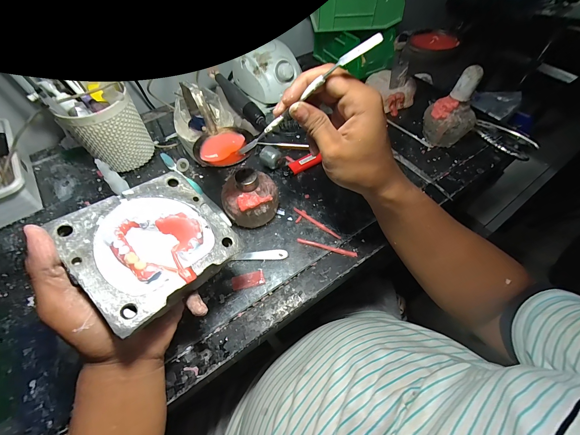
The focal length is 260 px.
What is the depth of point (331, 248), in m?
0.35
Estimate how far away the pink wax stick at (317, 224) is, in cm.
36.9
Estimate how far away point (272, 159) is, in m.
0.41
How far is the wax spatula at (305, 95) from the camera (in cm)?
25.4
